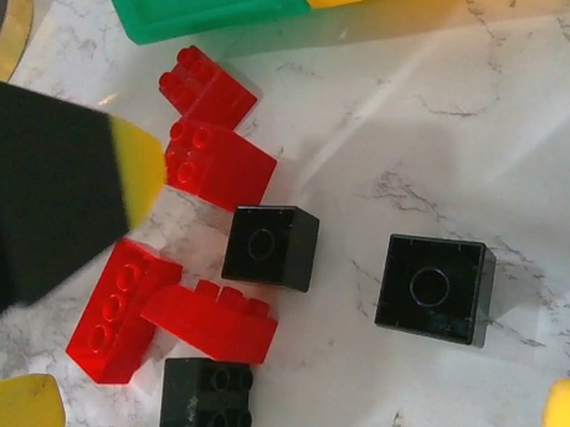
Is a 6cm forward movement of the gripper going to undershoot the red lego at [111, 338] with the fingertips?
Answer: yep
are your jaws right of the red lego at [111, 338]?
Answer: yep
